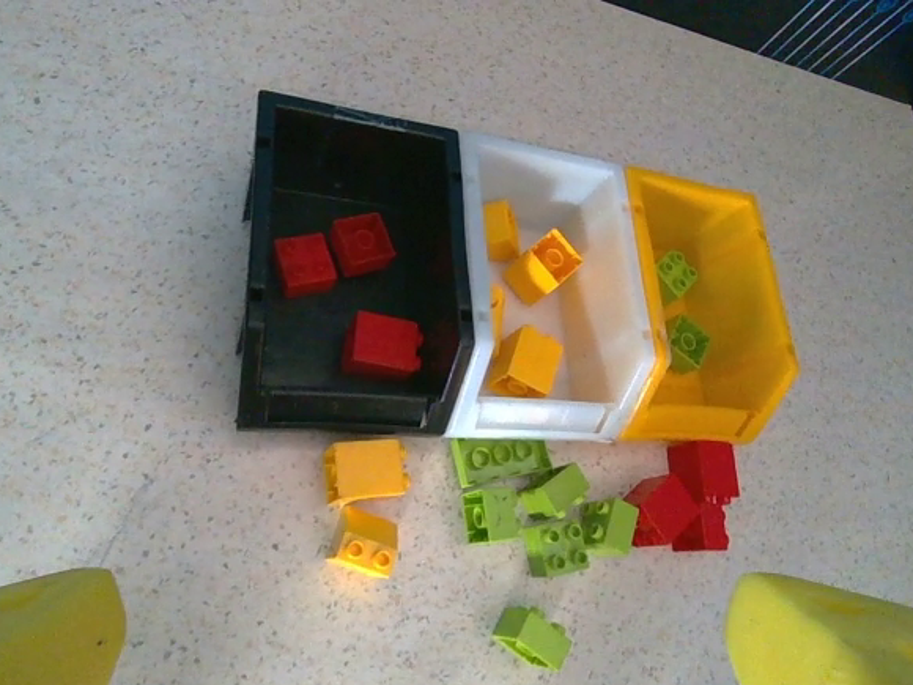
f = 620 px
Gripper direction (vertical, image) to get away from the black container at (328, 161): down.
direction to move the smaller yellow brick at (499, 219) to reach the black container at (328, 161), left or right: left
In this photo, the way the smaller yellow brick at (499, 219) must go, left or right, to reach the red lego at (359, 240) is left.
